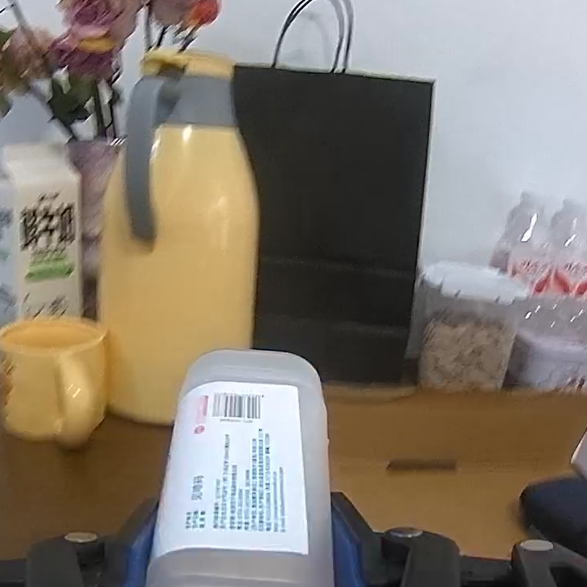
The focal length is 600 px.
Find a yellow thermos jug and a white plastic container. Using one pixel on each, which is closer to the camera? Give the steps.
Yellow thermos jug: at (179, 210), depth ≈ 45.8 cm
White plastic container: at (242, 569), depth ≈ 11.3 cm
Depths: 11.3 < 45.8
Closer: white plastic container
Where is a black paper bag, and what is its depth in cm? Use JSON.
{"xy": [336, 145], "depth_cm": 57.3}
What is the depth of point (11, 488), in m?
0.40
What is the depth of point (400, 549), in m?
0.10
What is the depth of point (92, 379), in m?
0.47
